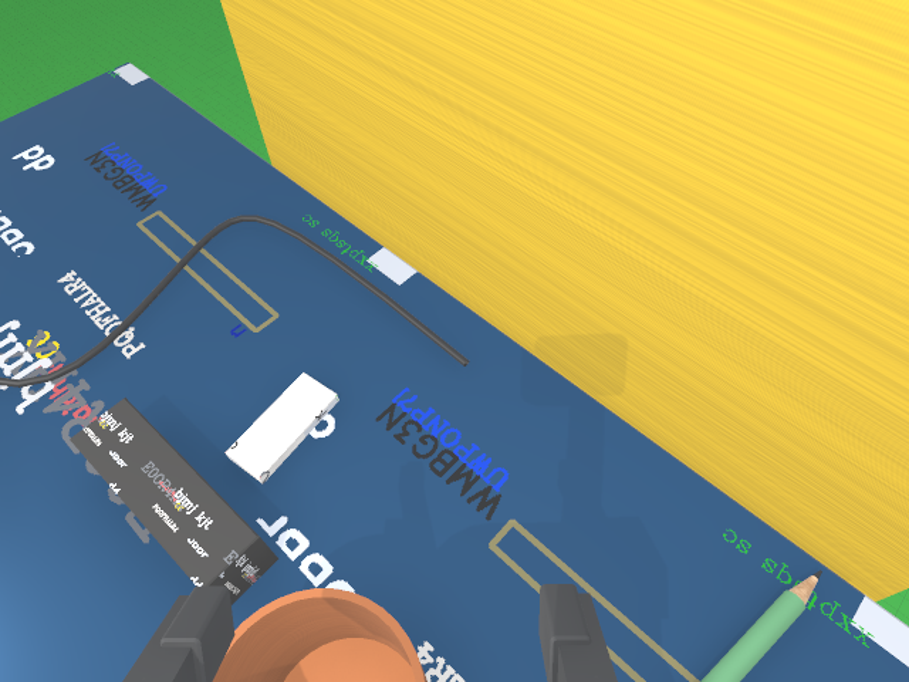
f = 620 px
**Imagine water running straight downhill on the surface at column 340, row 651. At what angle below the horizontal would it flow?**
Roughly 0 deg

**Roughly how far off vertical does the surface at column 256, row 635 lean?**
Roughly 0 deg

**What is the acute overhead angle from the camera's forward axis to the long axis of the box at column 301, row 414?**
Roughly 36 deg

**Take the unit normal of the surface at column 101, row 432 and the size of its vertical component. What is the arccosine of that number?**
Roughly 0 deg

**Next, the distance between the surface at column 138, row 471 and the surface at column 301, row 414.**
Roughly 9 cm

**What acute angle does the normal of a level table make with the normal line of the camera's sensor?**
Roughly 35 deg

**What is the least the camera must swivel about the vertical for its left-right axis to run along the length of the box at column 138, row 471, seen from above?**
Roughly 41 deg

